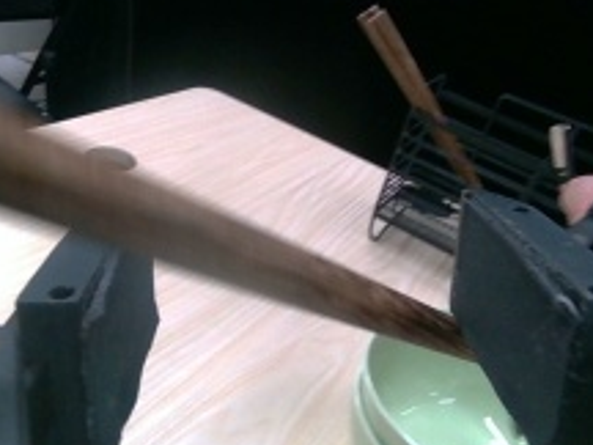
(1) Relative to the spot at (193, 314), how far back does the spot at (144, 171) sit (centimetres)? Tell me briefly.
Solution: The spot at (144, 171) sits 14.4 cm further back.
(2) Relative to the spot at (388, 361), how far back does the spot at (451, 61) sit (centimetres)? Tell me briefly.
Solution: The spot at (451, 61) sits 79.1 cm further back.
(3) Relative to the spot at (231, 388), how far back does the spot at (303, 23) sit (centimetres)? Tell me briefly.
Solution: The spot at (303, 23) sits 91.1 cm further back.
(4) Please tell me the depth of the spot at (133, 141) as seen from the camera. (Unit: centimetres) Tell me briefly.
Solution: The spot at (133, 141) sits about 59.0 cm away.
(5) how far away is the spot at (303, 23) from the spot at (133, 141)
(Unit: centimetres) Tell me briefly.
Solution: About 78.6 cm apart.
